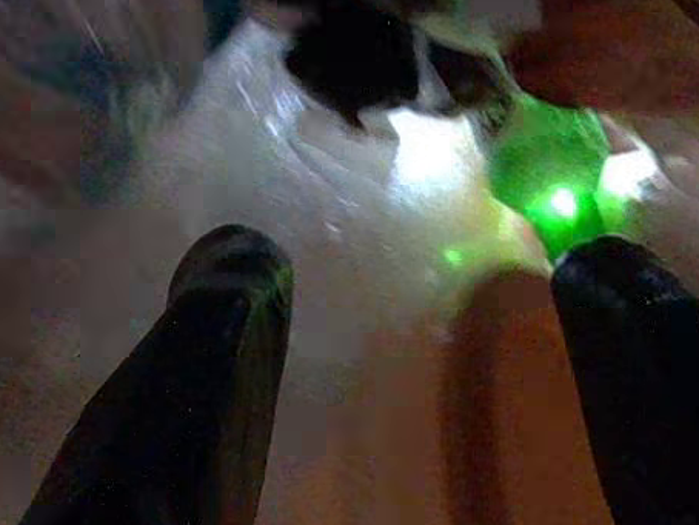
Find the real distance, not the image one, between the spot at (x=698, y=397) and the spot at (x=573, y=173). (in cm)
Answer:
~29.6 centimetres
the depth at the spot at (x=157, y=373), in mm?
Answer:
~68 millimetres
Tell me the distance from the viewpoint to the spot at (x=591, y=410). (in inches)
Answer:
~3.4 inches
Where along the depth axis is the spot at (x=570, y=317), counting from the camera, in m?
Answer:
~0.095 metres
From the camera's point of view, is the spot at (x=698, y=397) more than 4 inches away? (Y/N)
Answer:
N
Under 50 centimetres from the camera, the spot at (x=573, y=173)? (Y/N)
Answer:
Y
